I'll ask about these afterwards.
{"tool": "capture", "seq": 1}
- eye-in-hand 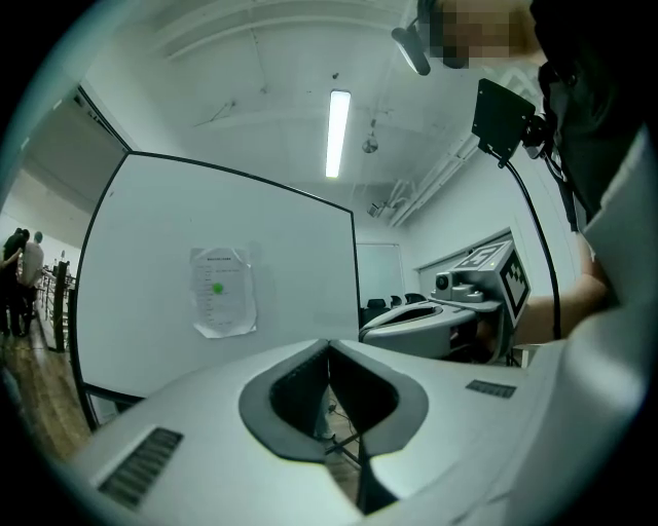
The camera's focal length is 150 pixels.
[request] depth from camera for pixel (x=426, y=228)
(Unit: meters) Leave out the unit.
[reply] 2.92
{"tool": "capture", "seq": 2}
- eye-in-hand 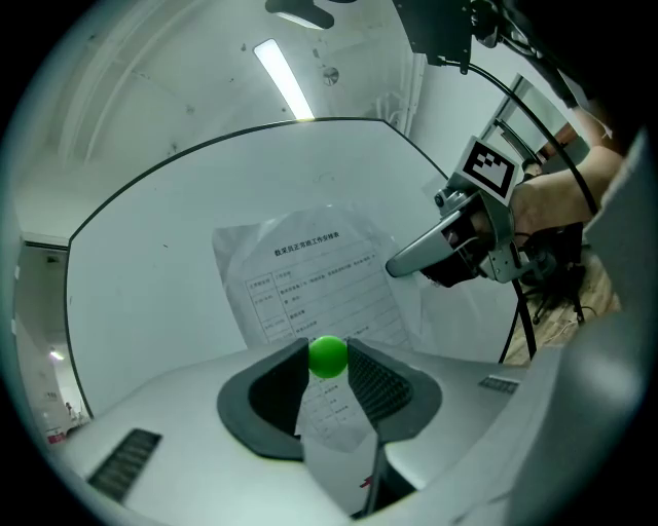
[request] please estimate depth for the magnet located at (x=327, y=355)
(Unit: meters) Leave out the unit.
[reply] 0.11
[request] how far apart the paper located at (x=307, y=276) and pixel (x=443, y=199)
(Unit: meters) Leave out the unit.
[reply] 0.21
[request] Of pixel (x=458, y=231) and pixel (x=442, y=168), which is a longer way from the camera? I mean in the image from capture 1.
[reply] pixel (x=458, y=231)
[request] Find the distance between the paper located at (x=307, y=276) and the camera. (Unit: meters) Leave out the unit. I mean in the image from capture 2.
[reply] 0.21
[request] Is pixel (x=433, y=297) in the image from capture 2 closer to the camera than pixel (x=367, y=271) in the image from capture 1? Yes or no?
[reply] Yes.
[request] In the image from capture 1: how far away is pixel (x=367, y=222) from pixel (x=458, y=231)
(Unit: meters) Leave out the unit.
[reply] 1.92
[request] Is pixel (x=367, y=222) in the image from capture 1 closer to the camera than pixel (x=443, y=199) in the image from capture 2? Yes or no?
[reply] No.
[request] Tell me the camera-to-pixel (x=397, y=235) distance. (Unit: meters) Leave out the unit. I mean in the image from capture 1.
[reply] 3.48
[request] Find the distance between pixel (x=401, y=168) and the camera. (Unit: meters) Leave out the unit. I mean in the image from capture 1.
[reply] 2.57
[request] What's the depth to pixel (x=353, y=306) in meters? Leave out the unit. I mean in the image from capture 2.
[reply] 0.21
